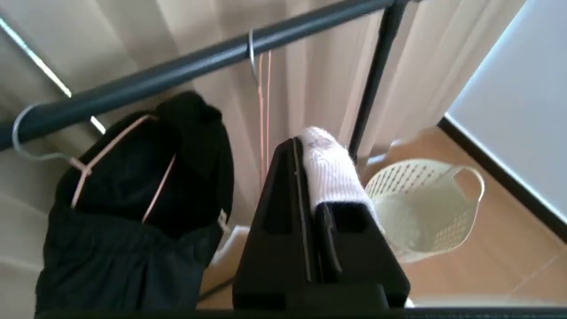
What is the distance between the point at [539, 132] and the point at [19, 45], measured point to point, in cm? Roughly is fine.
The distance is about 160 cm.
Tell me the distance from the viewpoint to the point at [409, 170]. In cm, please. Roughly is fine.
Somewhere near 126 cm.
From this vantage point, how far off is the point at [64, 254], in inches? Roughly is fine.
The camera is 12 in from the point at [64, 254].
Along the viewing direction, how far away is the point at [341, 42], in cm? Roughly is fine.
Estimated at 74 cm.
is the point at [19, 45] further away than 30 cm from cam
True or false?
True.
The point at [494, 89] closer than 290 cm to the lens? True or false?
True.
